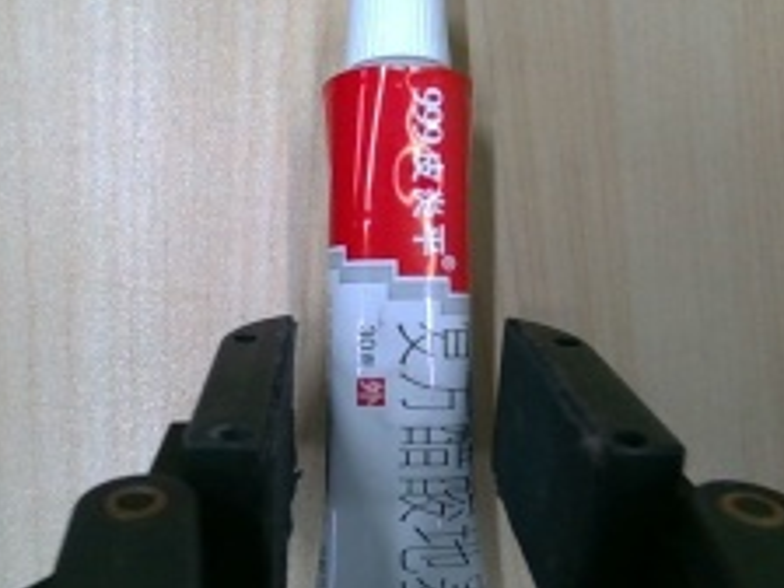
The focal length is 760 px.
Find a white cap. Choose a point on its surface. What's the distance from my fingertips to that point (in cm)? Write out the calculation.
Where the fingertips would meet: at (381, 366), depth ~ 11.2 cm
White cap: at (397, 22), depth ~ 10.6 cm
Forward = object depth - fingertip depth = 10.6 - 11.2 = -0.6 cm
Right of the fingertips ~ 0.2 cm
Down from the fingertips ~ -4.8 cm
Distance = sqrt(forward**2 + right**2 + down**2) = sqrt((-0.6)**2 + 0.2**2 + (-4.8)**2) = 4.8 cm
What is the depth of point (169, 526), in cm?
6.3
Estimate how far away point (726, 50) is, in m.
0.119
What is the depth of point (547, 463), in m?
0.079
